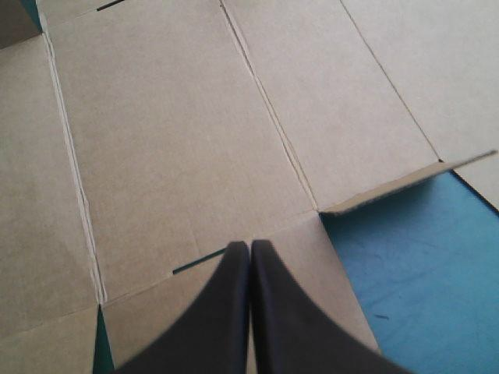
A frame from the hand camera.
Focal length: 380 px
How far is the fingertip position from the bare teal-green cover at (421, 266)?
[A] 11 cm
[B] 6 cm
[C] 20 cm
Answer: C
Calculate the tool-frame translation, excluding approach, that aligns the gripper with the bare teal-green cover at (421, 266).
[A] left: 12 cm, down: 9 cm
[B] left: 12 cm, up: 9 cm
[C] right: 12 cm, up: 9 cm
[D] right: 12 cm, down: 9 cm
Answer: D
